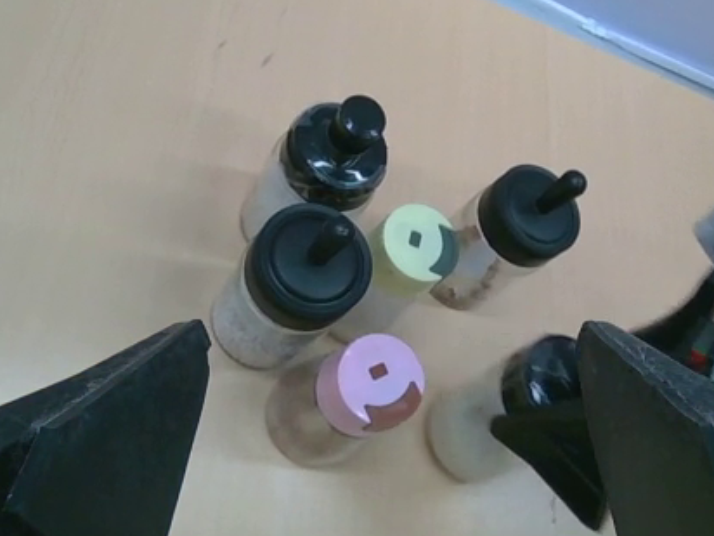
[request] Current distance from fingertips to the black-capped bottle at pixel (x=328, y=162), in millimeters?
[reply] It measures 220 millimeters.
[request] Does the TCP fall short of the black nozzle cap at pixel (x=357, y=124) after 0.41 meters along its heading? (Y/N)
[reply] N
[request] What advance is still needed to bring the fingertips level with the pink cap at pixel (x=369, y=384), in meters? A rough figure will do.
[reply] 0.08 meters ahead.
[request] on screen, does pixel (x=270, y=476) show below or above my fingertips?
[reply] Pixel (x=270, y=476) appears below the fingertips in the 2D image.
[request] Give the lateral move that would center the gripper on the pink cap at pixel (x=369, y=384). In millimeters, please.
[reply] 18 millimeters left to line up with the pink cap at pixel (x=369, y=384).
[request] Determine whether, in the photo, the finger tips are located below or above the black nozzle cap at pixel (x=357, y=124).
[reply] The finger tips appear below the black nozzle cap at pixel (x=357, y=124) in the photo.
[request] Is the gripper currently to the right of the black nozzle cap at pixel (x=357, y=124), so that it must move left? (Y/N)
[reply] Y
